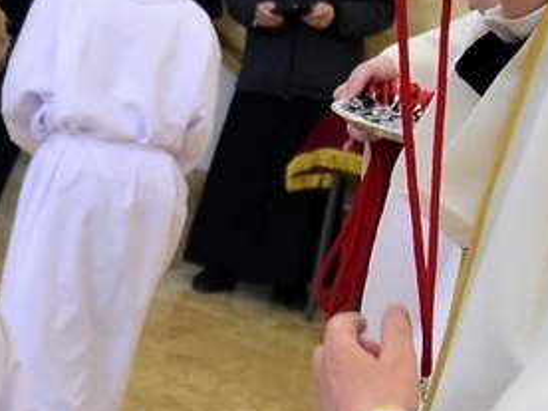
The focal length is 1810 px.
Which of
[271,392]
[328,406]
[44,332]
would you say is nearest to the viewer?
[328,406]

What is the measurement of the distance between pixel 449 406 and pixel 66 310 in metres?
2.73

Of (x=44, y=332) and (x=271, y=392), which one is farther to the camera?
(x=271, y=392)

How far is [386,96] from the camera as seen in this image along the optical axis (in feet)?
8.46

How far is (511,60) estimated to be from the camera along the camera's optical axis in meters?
2.15

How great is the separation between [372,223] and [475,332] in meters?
0.27

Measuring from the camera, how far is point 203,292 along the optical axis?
24.5 feet

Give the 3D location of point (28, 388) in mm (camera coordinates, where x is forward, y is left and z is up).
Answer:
(4622, 628, -468)

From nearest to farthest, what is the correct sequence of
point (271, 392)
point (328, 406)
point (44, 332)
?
1. point (328, 406)
2. point (44, 332)
3. point (271, 392)

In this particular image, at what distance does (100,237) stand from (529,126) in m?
2.73

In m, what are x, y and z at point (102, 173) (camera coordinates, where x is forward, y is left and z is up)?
(4.70, 0.44, 0.08)

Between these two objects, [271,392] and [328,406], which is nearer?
[328,406]

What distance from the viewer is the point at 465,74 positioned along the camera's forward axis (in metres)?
2.22

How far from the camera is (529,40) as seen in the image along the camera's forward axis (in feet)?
6.97

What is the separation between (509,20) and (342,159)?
16.7ft

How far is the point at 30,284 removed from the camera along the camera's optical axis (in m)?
4.70

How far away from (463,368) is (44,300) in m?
2.76

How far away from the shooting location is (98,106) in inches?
187

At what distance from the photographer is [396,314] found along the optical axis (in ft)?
6.03

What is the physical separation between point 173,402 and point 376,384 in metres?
4.15

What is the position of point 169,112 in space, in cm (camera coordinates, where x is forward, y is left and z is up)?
(480, 27, 25)

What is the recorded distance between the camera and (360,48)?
7672 millimetres
